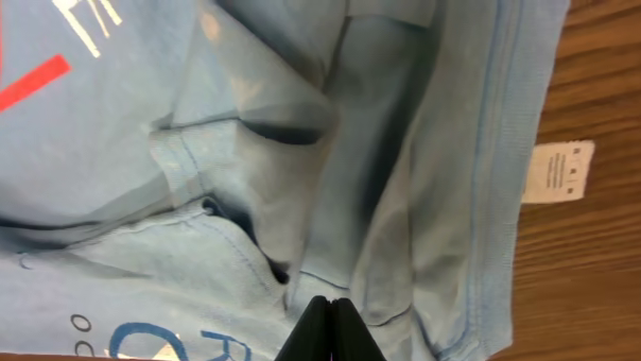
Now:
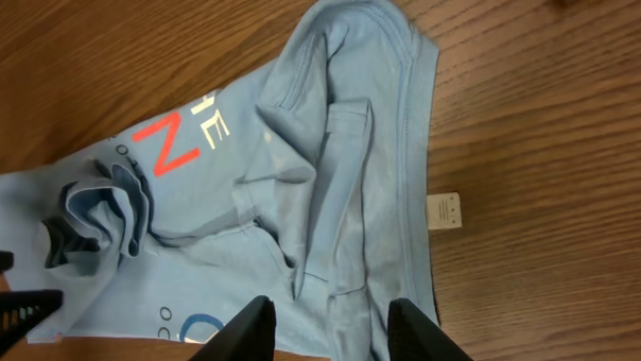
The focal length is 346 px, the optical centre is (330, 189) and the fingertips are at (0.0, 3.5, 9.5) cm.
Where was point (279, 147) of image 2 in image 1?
[242, 54]
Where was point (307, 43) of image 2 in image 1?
out of view
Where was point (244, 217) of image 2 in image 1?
[183, 192]
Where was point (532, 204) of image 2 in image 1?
out of view
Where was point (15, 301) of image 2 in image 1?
out of view
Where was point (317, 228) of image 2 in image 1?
[321, 200]
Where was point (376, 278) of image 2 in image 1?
[426, 284]
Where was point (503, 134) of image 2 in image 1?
out of view
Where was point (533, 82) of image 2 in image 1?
out of view
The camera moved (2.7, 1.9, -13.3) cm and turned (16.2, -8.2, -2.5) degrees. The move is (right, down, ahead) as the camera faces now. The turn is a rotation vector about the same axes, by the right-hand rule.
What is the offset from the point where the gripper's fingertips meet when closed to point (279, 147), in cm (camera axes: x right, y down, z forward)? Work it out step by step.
In image 1: (242, 54)
Lens distortion: small
With the camera's turn undone = (242, 54) rotated by (-16.2, 8.2, 2.5) degrees = (301, 158)
Parallax in x = 301 − 279 = 22 px
Pixels from centre = 301 − 330 = -29 px
Depth = (focal length × move right − pixels from centre × move ahead) / parallax = (346 × 2.7 − (-29) × (-13.3)) / 22 = (934.2 − 385.7) / 22 = 548.5 / 22 = 24.9 cm
Right of the camera = (x − centre x) × depth / focal length = (279 − 330) × 24.9 / 346 = -3.7 cm
Down from the camera = (y − centre y) × depth / focal length = (147 − 189) × 24.9 / 346 = -3.0 cm
From the fingertips = (right, down, depth) − fingertips = (-3.7, -3.0, 24.9) − (0.0, 3.5, 9.5) = (-3.7, -6.5, 15.4) cm
If I closed now, would that point be between the fingertips? no
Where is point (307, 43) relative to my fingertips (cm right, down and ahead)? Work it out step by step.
In image 1: out of view, so can't triangulate
Depth by eye ≈ 22.9 cm
Right of the camera = (x − centre x) × depth / focal length = (307 − 330) × 22.9 / 346 = -1.5 cm
Down from the camera = (y − centre y) × depth / focal length = (43 − 189) × 22.9 / 346 = -9.7 cm
From the fingertips = (right, down, depth) − fingertips = (-1.5, -9.7, 22.9) − (0.0, 3.5, 9.5) = (-1.5, -13.2, 13.4) cm
If I closed now, would that point be between the fingertips? no
